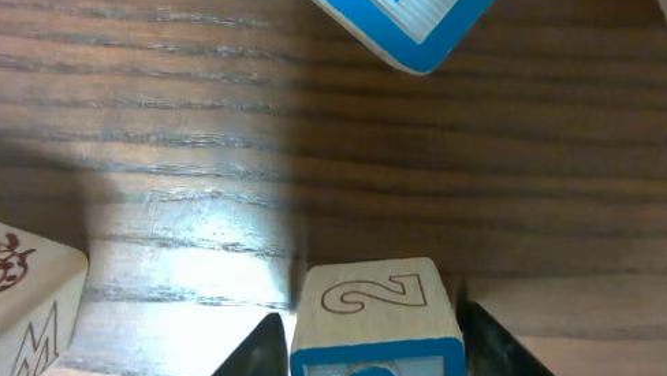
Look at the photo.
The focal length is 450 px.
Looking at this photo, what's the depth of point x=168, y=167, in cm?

9.8

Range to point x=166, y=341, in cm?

11.0

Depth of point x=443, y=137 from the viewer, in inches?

3.7

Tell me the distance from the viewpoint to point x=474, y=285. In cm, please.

10.4

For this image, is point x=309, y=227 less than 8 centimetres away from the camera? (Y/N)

N

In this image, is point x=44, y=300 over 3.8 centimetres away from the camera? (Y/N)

Y

